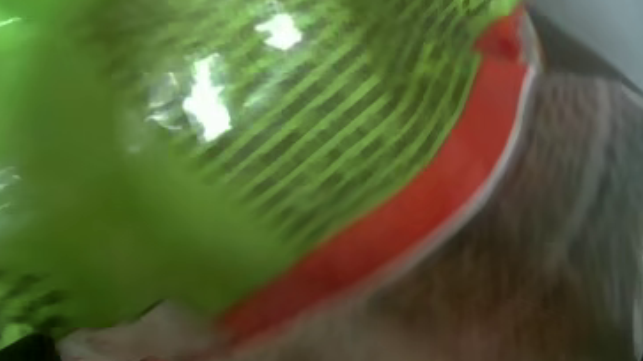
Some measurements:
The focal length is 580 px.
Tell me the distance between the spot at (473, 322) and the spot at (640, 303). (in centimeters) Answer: Approx. 3.1 centimeters
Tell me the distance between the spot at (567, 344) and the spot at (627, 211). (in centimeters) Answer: Approx. 2.8 centimeters
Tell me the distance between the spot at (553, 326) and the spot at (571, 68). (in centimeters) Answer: Approx. 5.2 centimeters
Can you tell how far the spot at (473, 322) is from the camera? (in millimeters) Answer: Approx. 109 millimeters
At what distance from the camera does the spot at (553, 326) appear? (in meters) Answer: Approx. 0.108 meters
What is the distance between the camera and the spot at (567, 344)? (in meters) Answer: Approx. 0.108 meters
